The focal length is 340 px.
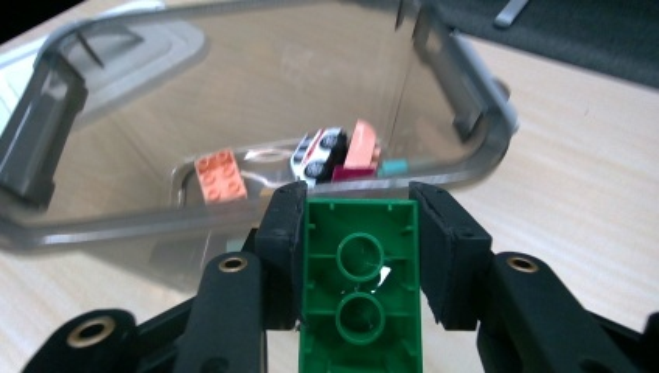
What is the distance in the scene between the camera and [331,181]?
25.1 centimetres

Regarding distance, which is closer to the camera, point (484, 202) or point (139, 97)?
point (139, 97)

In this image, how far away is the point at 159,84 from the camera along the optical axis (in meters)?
0.252

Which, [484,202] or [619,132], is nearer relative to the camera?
[484,202]

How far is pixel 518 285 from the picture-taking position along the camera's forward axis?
0.200ft

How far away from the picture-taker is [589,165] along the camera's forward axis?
29.8 cm

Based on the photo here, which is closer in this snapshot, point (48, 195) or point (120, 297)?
point (48, 195)

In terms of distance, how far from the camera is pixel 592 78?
36.2 centimetres

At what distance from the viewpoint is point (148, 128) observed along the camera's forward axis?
269 mm

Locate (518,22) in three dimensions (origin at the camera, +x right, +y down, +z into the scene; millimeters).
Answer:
(856, -741, 1516)

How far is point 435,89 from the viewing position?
206mm

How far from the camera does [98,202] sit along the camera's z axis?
211 mm

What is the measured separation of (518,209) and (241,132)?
9.72 inches

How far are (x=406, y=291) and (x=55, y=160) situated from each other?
198mm

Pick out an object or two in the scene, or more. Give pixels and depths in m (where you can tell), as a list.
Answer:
- green brick [361, 280]: 0.083 m
- small black-and-white toy car [317, 153]: 0.256 m
- orange brick [221, 174]: 0.276 m
- clear plastic bin [142, 140]

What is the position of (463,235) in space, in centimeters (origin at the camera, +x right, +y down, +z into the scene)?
(2.9, 1.0, 7.2)

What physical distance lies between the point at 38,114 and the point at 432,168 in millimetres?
204

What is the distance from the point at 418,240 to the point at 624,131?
353 mm
